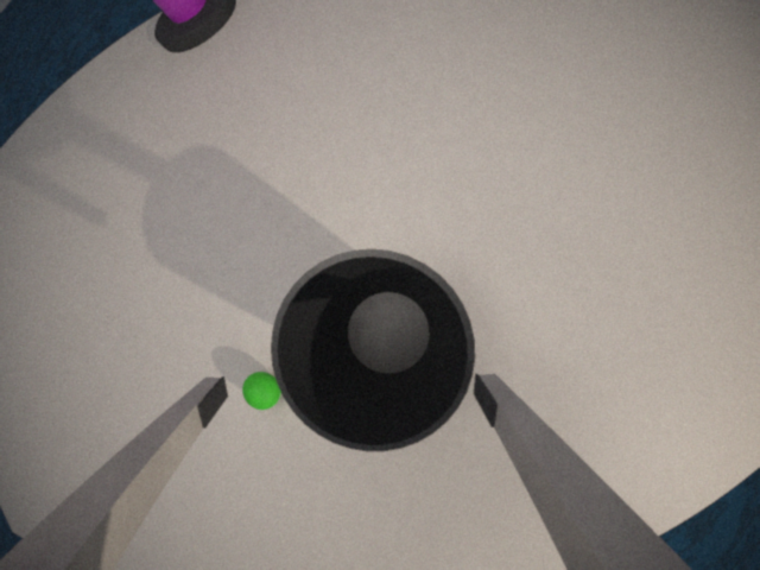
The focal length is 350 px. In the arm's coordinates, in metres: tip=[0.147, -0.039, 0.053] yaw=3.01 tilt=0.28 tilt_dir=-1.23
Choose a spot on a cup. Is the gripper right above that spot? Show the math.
Cup: pixel (373, 349)
Where the gripper would land: (376, 352)
Gap right in the picture ~ -0.002 m
Gap up in the picture ~ 0.002 m
Picture right, in the arm's axes = (cos(yaw), sin(yaw)) = (cos(3.01), sin(3.01)) = (-0.991, 0.131)
Picture up, in the arm's axes = (-sin(yaw), cos(yaw)) = (-0.131, -0.991)
Move = gap right * picture right + gap up * picture up = -0.002 * (-0.991, 0.131) + 0.002 * (-0.131, -0.991) = (0.002, -0.002) m
Goal = tip + move = (0.147, -0.039) + (0.002, -0.002) = (0.149, -0.041) m
Length of the move = sqrt(0.002**2 + (-0.002)**2) = 0.003 m
Lined up (within 0.02 m)? 0.003 < 0.02, so yes
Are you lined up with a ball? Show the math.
Ball: pixel (260, 391)
Where the gripper would land: (376, 352)
Gap right in the picture ~ -0.072 m
Gap up in the picture ~ -0.023 m
Picture right, in the arm's axes = (cos(yaw), sin(yaw)) = (cos(3.01), sin(3.01)) = (-0.991, 0.131)
Picture up, in the arm's axes = (-sin(yaw), cos(yaw)) = (-0.131, -0.991)
Move = gap right * picture right + gap up * picture up = -0.072 * (-0.991, 0.131) + (-0.023) * (-0.131, -0.991) = (0.074, 0.013) m
Goal = tip + move = (0.147, -0.039) + (0.074, 0.013) = (0.221, -0.026) m
Length of the move = sqrt(0.074**2 + 0.013**2) = 0.075 m
Lined up (within 0.02 m)? 0.075 >= 0.02, so no
